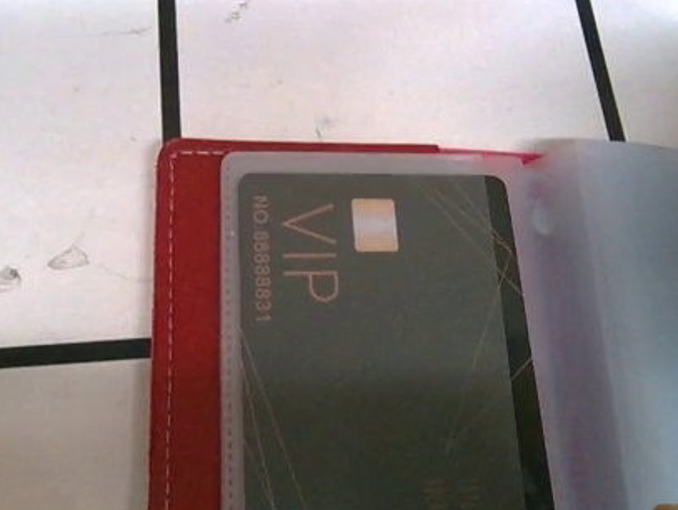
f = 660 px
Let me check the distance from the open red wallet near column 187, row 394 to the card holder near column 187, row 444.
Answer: Approx. 9 mm
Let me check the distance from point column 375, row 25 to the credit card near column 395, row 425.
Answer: Approx. 91 mm
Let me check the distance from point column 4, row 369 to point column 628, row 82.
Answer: Approx. 150 mm
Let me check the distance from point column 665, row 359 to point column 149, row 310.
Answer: Approx. 98 mm
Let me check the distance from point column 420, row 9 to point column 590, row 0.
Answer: Approx. 43 mm
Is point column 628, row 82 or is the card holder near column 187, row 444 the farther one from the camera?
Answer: Point column 628, row 82
